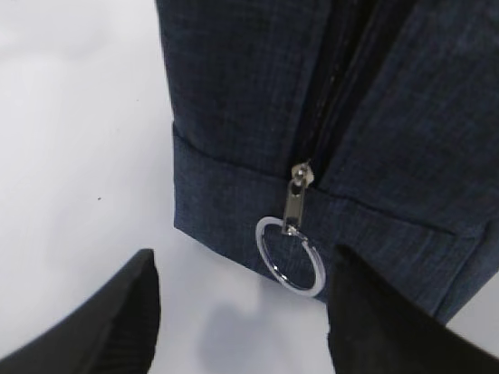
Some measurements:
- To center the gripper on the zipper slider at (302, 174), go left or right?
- Right!
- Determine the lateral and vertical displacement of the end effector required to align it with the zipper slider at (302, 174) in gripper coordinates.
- 0.018 m right / 0.024 m up.
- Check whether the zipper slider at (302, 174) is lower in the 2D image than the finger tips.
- No.
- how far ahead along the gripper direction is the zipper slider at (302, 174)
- Approximately 0.015 m.
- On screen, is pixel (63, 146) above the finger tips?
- Yes.
